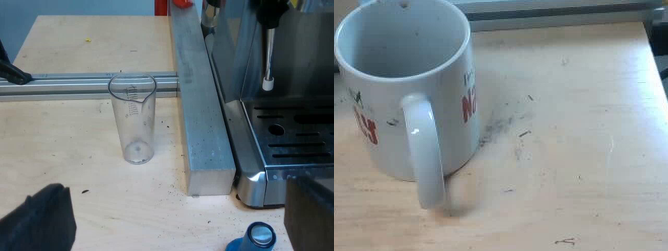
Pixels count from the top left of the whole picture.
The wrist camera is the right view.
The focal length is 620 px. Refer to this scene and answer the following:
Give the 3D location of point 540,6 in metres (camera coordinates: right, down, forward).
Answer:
(0.032, -0.099, 0.517)

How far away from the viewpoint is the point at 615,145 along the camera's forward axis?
44.2 cm

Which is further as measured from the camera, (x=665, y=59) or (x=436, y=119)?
(x=665, y=59)

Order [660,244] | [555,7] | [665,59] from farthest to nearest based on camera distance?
[665,59] → [555,7] → [660,244]

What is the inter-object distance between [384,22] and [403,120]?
7.7cm

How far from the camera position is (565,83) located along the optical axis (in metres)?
0.489

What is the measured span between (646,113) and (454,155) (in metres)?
0.150

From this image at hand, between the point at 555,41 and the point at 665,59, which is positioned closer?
the point at 555,41

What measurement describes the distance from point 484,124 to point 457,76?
0.091 metres

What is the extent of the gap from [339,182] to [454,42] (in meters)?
0.125

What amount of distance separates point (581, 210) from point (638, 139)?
0.076 m

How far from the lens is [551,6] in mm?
518

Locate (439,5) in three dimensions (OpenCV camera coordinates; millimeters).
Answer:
(-40, -78, 406)

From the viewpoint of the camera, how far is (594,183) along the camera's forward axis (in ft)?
1.371

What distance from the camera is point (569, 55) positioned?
1.678ft

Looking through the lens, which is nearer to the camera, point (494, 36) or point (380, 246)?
point (380, 246)

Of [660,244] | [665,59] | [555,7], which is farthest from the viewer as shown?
[665,59]

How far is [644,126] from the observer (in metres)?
0.453

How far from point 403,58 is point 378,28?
0.103 feet

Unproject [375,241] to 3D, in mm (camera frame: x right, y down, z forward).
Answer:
(-80, 74, 394)

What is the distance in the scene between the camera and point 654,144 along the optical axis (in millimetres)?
441

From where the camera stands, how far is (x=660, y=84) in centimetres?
48.4

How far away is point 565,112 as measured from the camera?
46.7 cm
